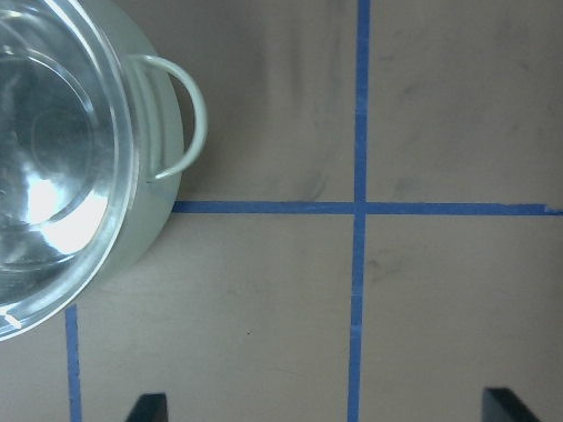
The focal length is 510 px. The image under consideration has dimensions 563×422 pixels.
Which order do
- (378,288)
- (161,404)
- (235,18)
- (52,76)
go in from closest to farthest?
(161,404), (52,76), (235,18), (378,288)

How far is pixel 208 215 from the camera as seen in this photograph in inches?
16.69

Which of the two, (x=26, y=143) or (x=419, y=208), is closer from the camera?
(x=26, y=143)

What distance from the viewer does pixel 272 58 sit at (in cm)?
40.5

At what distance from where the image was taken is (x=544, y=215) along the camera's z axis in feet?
1.377

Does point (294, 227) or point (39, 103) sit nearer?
point (39, 103)

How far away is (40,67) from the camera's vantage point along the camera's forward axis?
367 mm

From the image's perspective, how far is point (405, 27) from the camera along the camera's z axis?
399mm

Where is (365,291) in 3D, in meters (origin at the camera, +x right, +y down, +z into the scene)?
(0.071, 0.068, 0.431)

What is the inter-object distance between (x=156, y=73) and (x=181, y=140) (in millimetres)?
47

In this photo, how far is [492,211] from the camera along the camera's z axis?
420mm

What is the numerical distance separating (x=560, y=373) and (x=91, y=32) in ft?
1.465

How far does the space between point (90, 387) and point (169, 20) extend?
12.44 inches

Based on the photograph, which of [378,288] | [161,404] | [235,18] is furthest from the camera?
[378,288]

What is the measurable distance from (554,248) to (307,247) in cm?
20.6

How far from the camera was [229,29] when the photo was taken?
1.318ft

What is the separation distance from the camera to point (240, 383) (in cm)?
44.5

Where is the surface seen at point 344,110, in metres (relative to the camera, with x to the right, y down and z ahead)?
(0.051, -0.080, 0.410)

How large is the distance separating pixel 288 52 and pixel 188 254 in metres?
0.183

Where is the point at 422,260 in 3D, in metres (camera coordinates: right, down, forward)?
(0.117, 0.041, 0.427)

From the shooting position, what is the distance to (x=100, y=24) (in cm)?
27.4

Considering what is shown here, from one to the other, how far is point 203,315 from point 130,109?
8.47 inches

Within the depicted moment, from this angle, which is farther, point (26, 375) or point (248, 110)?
point (26, 375)
